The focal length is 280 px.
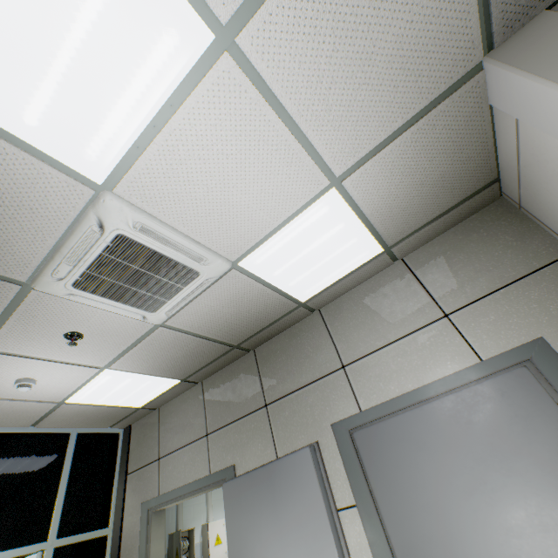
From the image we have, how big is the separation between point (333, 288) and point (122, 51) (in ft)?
7.63

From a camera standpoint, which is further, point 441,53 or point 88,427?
point 88,427

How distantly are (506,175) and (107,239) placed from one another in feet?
9.40

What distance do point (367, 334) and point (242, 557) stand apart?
7.35ft

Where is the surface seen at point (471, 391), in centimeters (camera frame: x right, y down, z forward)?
(138, 80, 200)

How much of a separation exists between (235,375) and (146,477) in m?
1.98

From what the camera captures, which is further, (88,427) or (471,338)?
(88,427)

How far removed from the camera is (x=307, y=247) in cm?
230

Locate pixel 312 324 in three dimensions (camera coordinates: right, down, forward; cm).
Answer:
(37, 51, 309)

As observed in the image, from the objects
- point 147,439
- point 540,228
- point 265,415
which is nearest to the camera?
point 540,228

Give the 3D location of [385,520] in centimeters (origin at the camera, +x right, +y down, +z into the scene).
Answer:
(77, 175, 202)

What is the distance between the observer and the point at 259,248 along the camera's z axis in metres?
2.19

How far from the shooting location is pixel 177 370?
3.45 m

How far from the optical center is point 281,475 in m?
2.38

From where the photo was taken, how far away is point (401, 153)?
183 centimetres

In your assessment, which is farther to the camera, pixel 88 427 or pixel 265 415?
pixel 88 427

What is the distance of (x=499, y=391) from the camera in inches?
75.2

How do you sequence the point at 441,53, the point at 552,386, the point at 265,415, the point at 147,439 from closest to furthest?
the point at 441,53 → the point at 552,386 → the point at 265,415 → the point at 147,439

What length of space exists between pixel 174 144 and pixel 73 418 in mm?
4159

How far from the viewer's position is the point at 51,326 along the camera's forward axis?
2314 mm

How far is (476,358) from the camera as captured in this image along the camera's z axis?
207 centimetres

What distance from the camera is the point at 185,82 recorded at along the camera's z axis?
1289mm

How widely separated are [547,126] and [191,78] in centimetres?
176
